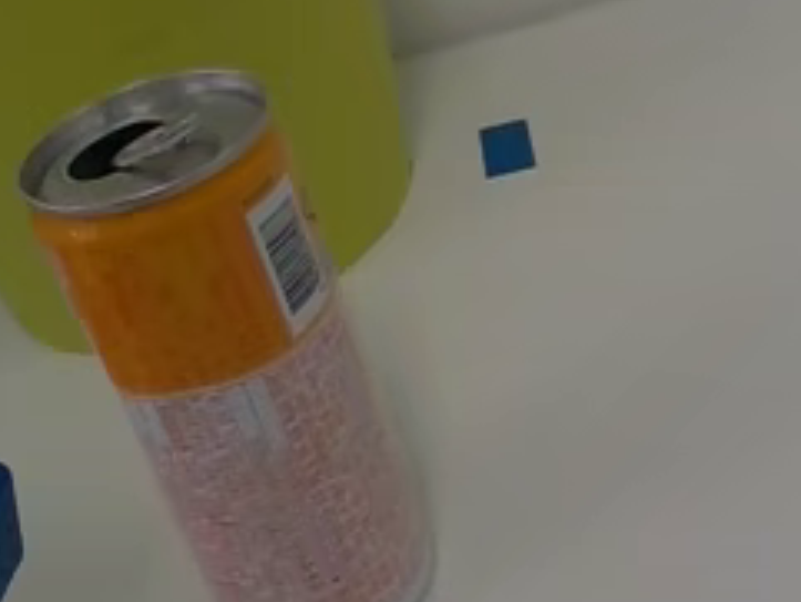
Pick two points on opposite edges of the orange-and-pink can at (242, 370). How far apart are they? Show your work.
True size ≈ 4.7 cm
Endpoints: (130, 415), (346, 329)
Apparent size = √((346 - 130)² + (415 - 329)²) = 232 px
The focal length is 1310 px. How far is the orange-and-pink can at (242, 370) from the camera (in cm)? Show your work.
Depth = focal length × true size / apparent size = 1310 × 4.7 / 232 = 26.5 cm
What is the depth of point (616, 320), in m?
0.393
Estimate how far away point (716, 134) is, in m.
0.472
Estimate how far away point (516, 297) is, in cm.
41.4
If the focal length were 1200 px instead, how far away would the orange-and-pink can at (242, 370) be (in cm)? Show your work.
Depth = focal length × true size / apparent size = 1200 × 4.7 / 232 = 24.3 cm
